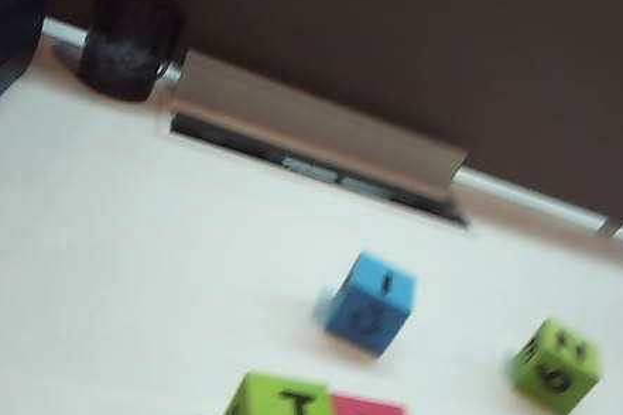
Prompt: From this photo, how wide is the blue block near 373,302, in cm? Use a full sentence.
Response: The blue block near 373,302 measures 5.3 centimetres across.

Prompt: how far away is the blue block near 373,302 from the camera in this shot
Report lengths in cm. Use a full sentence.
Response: The blue block near 373,302 lies at roughly 47.3 centimetres from the camera.

